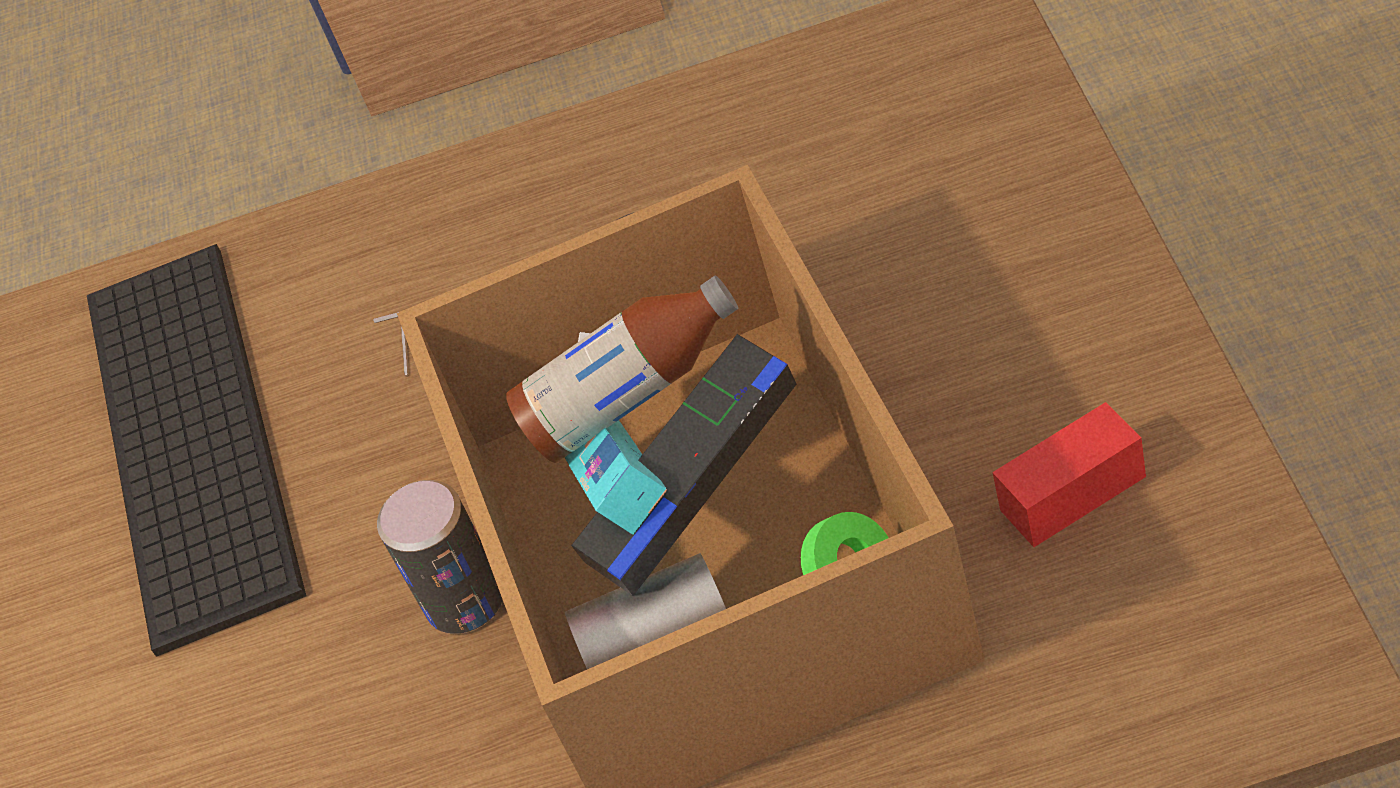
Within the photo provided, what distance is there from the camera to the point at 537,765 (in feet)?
5.379

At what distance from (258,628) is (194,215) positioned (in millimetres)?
1469

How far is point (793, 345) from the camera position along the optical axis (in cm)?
184.0

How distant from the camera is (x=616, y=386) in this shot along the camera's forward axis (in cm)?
161.0

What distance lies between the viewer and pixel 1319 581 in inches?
62.62

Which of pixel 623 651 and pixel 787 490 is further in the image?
pixel 787 490

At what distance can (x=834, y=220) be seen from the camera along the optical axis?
1925 millimetres

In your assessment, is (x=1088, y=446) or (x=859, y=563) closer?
(x=859, y=563)

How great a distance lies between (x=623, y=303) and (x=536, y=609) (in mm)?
273

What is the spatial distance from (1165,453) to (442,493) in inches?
21.74

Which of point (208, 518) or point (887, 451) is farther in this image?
point (208, 518)

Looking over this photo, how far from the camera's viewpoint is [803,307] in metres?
1.676

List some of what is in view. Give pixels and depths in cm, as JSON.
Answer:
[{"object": "box", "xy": [616, 477], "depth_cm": 156.8}, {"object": "can", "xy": [440, 556], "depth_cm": 165.3}]

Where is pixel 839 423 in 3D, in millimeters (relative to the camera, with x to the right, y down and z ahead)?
(111, 24, 1762)

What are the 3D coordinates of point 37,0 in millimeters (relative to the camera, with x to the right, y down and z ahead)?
(-1066, -633, 3552)

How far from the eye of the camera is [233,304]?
2021 mm

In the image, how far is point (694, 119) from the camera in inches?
80.58

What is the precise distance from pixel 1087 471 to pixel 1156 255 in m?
0.265
